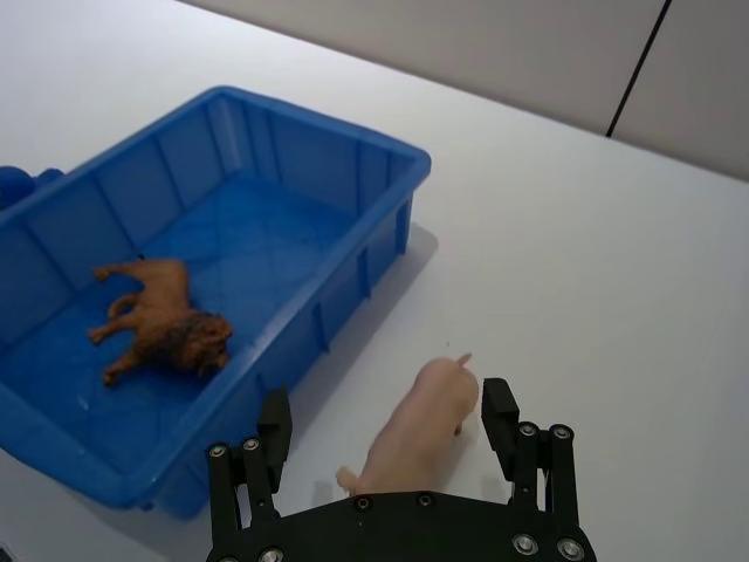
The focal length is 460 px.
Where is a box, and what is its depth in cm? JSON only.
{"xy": [386, 158], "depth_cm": 29.4}
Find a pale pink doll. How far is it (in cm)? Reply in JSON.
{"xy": [418, 423], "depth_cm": 19.6}
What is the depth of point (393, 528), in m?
0.104
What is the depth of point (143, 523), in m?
0.210
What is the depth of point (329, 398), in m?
0.253
